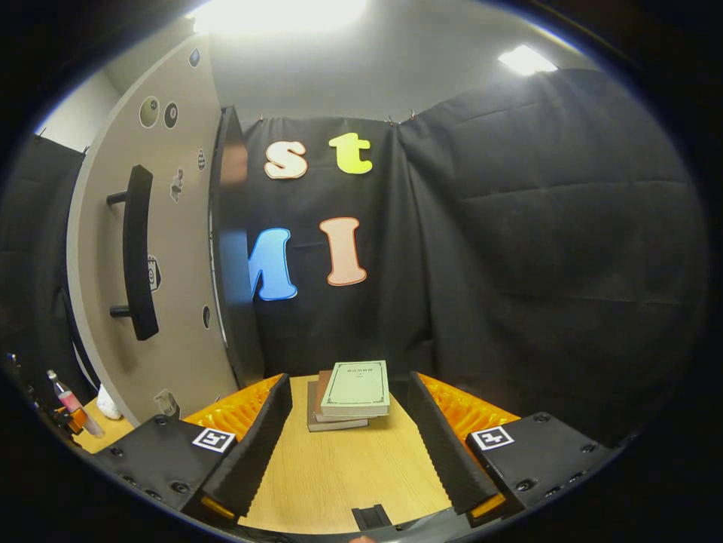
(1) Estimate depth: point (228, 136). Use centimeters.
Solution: approximately 37.8 centimeters
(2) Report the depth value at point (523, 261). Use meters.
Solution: approximately 0.622 meters
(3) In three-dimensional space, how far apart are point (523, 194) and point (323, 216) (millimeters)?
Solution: approximately 696 millimeters
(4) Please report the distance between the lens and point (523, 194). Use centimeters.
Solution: approximately 58.8 centimeters
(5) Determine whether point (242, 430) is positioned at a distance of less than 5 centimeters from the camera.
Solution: no
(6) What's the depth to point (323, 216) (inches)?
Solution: approximately 33.4 inches
